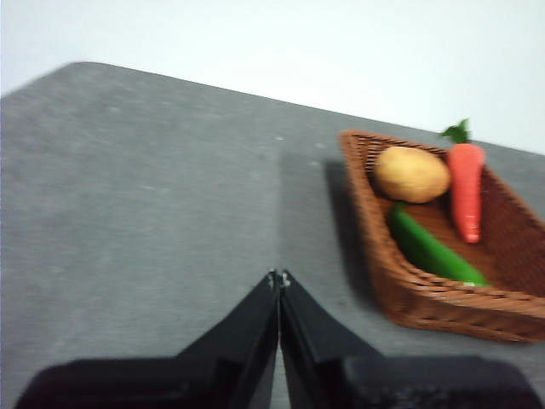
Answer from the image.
<question>Distance from the end of the fingers to the tan potato seen at <412, 175>, please.</question>
<answer>12.9 in</answer>
<question>Distance from the end of the fingers to the orange carrot seen at <466, 189>, please.</question>
<answer>14.6 in</answer>
<question>Distance from the end of the fingers to the pepper seen at <433, 251>, please.</question>
<answer>9.4 in</answer>
